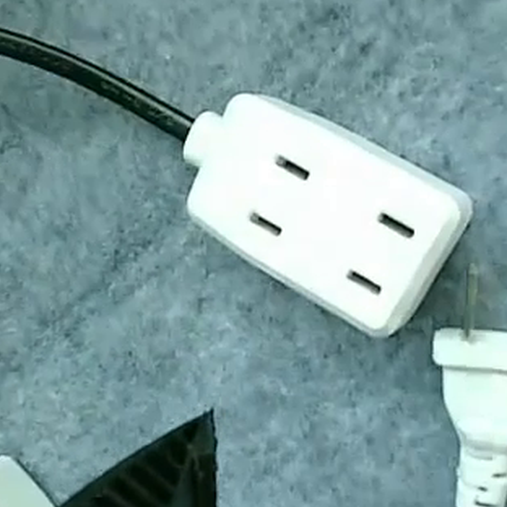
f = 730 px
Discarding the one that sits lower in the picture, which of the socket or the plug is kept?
the socket
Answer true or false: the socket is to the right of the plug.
false
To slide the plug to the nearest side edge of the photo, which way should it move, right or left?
right
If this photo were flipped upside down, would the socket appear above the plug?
no
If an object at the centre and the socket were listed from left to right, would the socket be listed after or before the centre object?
after
